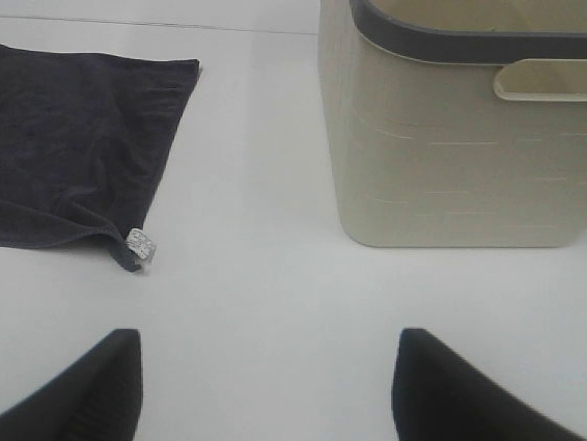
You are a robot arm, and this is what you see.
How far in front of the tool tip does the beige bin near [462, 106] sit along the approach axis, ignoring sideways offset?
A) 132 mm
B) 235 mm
B

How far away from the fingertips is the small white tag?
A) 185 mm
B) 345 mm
B

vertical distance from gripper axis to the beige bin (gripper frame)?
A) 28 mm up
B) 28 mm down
A

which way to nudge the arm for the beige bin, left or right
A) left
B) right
B

